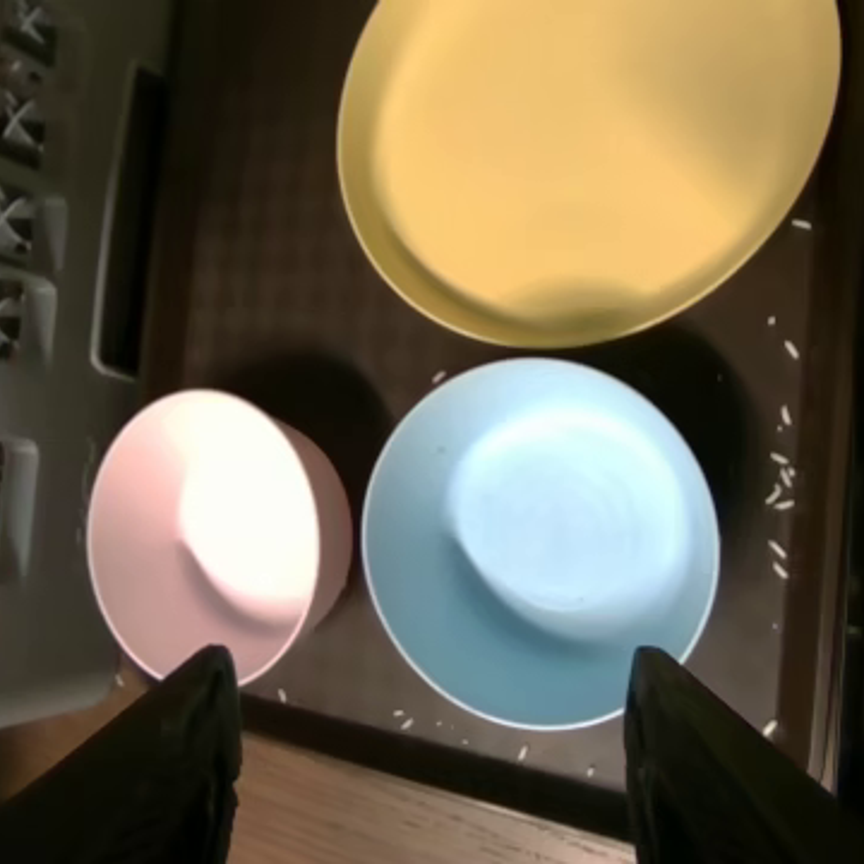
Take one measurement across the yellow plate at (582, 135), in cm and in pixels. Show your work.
Real size ≈ 17.5 cm
Edge pixels: (342, 174), (807, 174)
Apparent size = 807 - 342 = 465 px
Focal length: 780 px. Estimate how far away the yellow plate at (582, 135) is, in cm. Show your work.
Depth = focal length × real size / apparent size = 780 × 17.5 / 465 = 29.4 cm
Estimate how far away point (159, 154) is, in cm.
38.0
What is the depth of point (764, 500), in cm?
26.5
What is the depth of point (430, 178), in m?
0.323
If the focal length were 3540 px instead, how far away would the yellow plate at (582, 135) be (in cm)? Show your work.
Depth = focal length × real size / apparent size = 3540 × 17.5 / 465 = 133.2 cm
